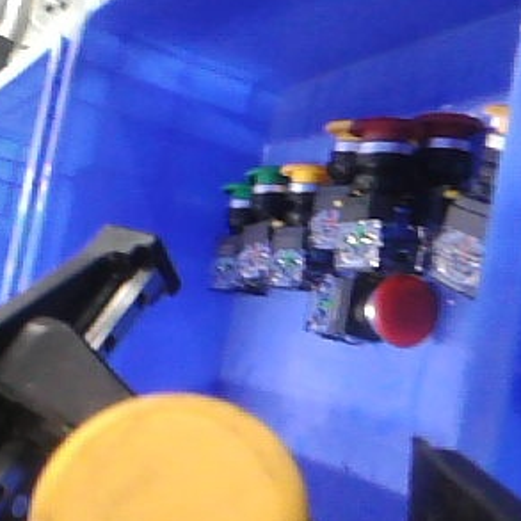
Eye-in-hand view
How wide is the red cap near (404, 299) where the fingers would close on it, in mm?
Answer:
33
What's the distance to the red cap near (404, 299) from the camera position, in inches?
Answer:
17.9
